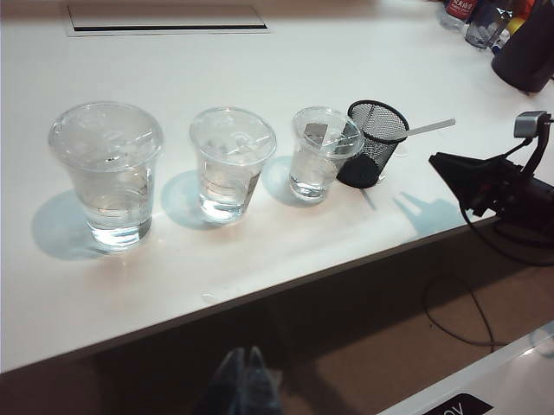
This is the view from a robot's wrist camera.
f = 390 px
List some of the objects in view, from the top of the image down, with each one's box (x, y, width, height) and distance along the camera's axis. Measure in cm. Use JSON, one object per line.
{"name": "clear plastic cup", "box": [465, 0, 52, 48], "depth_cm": 99.6}
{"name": "black mesh pen holder", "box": [337, 100, 72, 88], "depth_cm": 57.9}
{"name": "clear plastic cup", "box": [48, 102, 115, 148], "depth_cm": 34.9}
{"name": "clear plastic cup", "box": [290, 106, 74, 97], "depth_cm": 49.3}
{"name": "clear plastic cup", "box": [190, 107, 86, 116], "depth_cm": 43.1}

